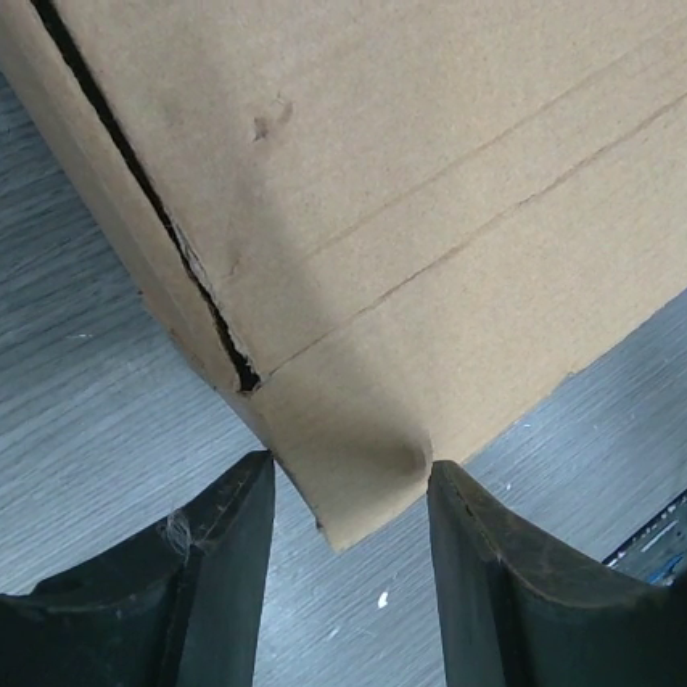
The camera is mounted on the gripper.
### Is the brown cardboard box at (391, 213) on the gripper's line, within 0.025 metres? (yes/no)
no

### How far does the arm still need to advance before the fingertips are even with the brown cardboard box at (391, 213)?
2.1 centimetres

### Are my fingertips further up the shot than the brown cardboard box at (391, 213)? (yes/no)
no

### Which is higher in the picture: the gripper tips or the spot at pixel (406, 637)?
the gripper tips

